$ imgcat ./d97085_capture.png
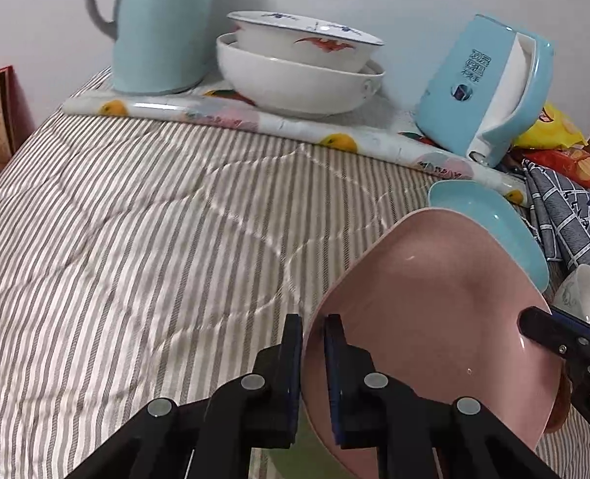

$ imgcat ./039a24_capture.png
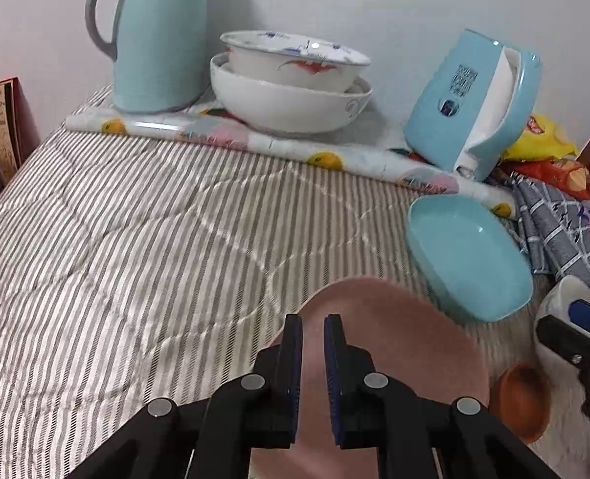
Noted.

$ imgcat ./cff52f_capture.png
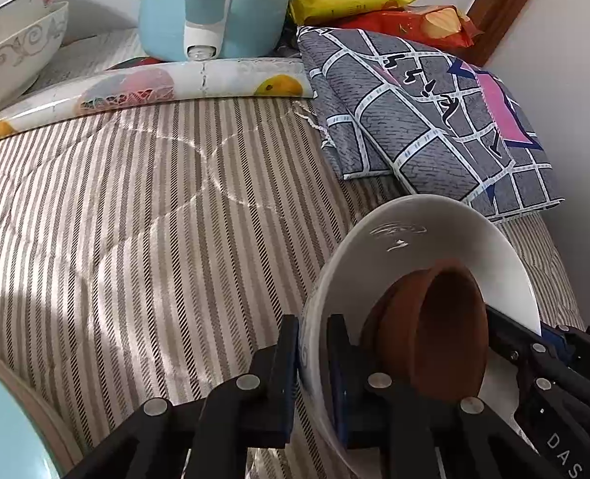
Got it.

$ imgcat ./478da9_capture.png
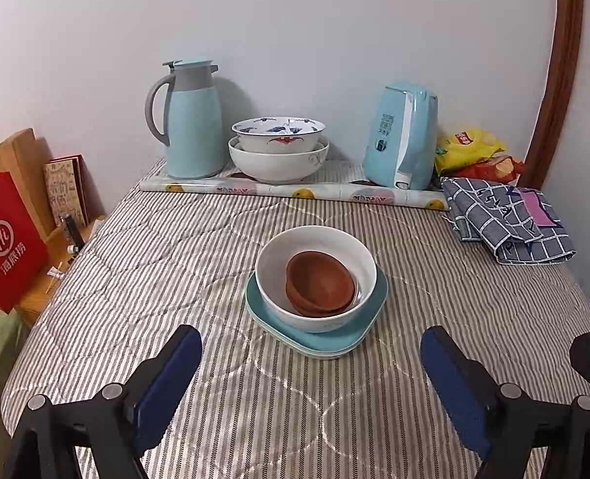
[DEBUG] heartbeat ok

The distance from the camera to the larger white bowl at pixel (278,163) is 504 millimetres.
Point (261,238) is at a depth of 456 millimetres.
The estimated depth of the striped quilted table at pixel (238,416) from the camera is 249 millimetres.
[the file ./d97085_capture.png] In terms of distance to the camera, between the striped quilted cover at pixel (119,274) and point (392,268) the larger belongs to the striped quilted cover at pixel (119,274).
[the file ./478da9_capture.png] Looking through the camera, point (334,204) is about 535 millimetres away.
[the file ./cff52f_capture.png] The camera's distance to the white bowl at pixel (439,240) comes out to 134 millimetres.
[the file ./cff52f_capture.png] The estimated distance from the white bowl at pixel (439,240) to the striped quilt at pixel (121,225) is 172 millimetres.
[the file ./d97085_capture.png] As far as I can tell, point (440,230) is 151 millimetres from the camera.
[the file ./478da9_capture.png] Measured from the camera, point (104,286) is 368 millimetres away.
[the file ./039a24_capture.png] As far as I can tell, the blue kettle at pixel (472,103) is 293 millimetres from the camera.
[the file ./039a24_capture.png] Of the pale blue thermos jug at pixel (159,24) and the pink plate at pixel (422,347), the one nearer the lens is the pink plate.
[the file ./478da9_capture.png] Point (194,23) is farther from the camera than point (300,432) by 267 millimetres.
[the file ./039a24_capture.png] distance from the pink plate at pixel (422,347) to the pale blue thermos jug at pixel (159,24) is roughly 395 millimetres
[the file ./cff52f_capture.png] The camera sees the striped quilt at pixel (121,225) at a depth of 154 millimetres.
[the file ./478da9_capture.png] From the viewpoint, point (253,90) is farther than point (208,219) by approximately 115 millimetres.
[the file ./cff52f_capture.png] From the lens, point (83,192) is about 157 millimetres away.
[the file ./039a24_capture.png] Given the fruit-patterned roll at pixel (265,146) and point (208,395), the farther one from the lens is the fruit-patterned roll at pixel (265,146).
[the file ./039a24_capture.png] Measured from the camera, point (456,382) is 148 millimetres away.
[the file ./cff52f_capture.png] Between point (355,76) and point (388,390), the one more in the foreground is point (388,390).
